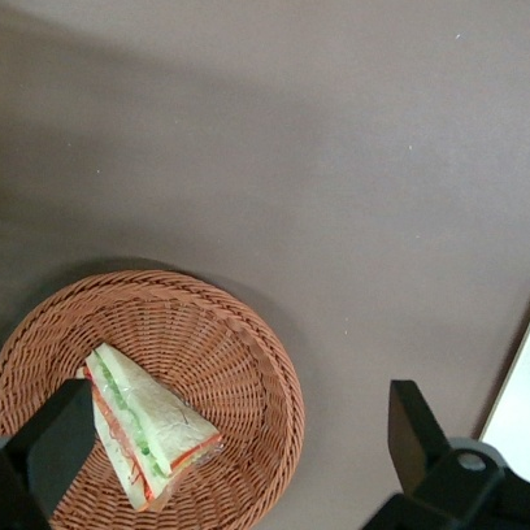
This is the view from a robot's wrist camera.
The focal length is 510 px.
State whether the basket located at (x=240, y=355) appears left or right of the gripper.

left

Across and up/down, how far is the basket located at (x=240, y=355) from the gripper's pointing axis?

28 mm to the left, then 134 mm down

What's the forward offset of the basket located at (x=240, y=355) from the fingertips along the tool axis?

325 mm

